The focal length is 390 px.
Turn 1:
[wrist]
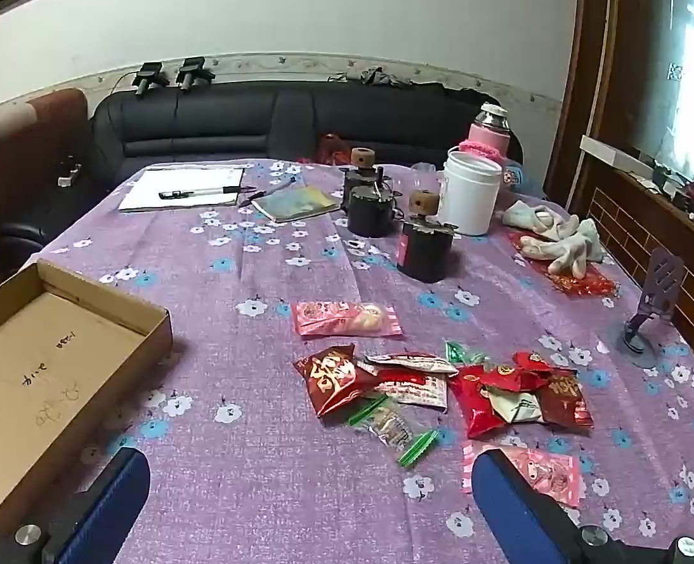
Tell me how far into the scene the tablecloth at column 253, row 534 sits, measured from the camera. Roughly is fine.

186 mm.

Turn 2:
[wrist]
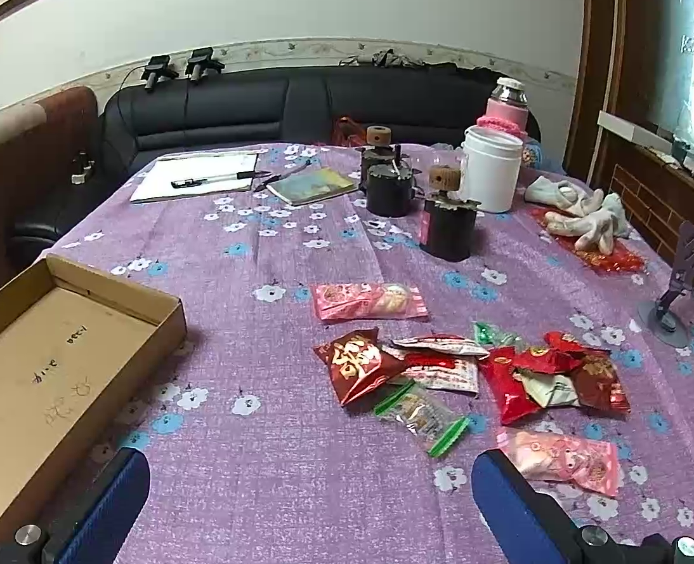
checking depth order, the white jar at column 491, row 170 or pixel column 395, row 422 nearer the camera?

Pixel column 395, row 422.

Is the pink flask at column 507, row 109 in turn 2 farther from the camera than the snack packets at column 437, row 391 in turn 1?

Yes.

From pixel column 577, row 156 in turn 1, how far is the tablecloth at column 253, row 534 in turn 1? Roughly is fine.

1843 mm.

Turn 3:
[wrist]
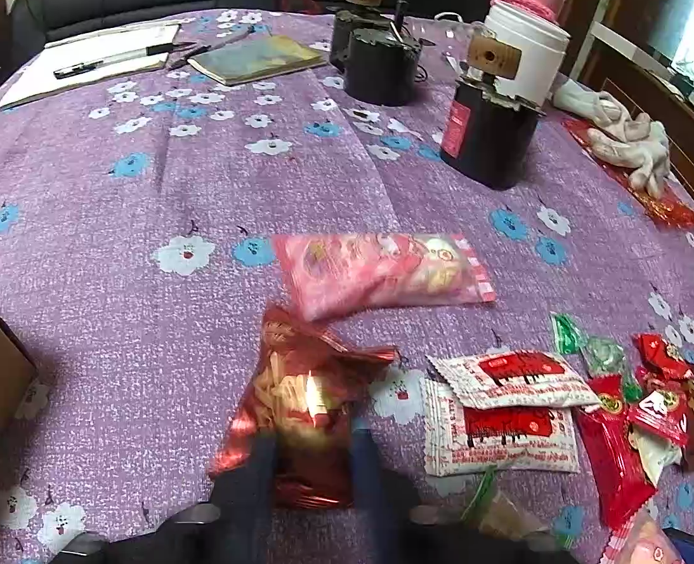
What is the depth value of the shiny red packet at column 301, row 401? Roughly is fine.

114 mm.

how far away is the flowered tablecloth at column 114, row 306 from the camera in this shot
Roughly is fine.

145 mm.

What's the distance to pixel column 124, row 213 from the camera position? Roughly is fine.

177 mm.

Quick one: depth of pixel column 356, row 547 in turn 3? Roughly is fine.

107 mm.

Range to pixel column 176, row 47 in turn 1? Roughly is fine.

1414 mm.

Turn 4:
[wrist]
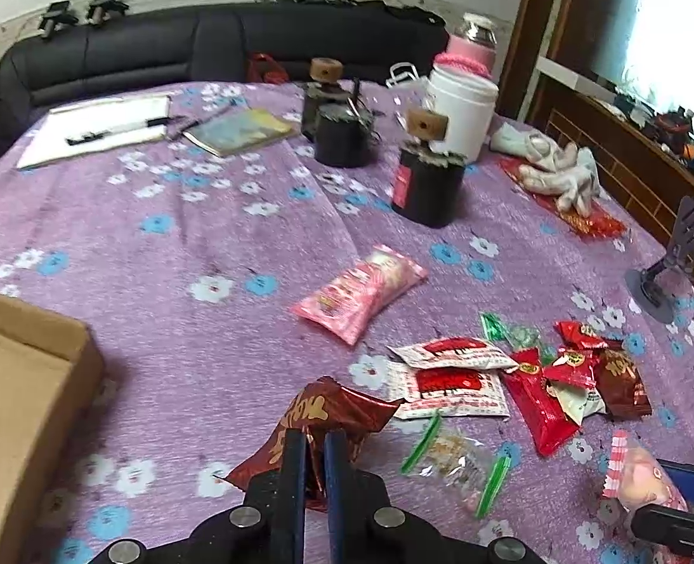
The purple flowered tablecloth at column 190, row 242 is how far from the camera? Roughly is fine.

265 mm.

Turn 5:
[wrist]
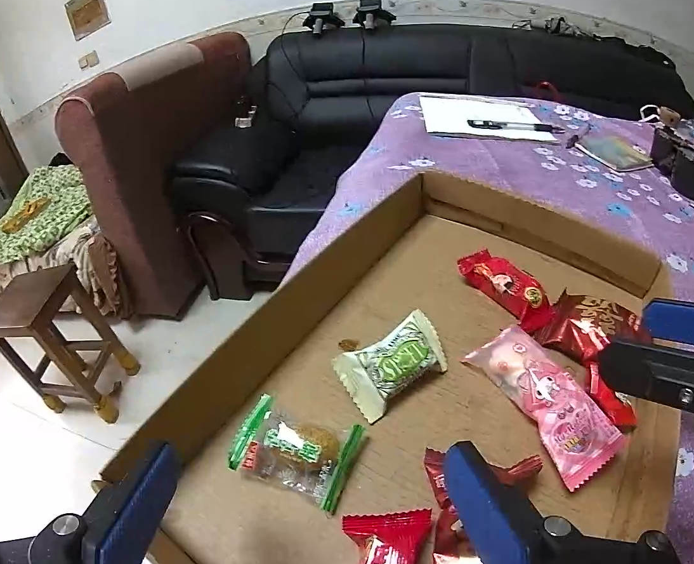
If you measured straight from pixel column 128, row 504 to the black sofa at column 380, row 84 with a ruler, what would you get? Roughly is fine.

1516 mm.

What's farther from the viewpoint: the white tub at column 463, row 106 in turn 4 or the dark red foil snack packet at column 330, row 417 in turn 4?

The white tub.

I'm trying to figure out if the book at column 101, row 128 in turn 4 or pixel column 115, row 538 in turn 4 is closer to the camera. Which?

Pixel column 115, row 538 in turn 4.

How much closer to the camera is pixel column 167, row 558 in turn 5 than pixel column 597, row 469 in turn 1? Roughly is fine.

139 mm.

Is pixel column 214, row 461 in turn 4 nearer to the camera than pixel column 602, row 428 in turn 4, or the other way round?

Pixel column 214, row 461 in turn 4.

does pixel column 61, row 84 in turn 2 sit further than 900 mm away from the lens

Yes.

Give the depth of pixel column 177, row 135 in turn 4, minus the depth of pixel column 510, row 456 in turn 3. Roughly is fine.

272 mm.

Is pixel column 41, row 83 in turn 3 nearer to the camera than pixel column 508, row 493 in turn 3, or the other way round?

Pixel column 508, row 493 in turn 3.

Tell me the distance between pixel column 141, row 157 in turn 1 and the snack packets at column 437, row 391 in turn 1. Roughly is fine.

1546 mm.

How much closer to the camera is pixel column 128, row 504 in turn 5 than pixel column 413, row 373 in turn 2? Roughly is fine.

200 mm.

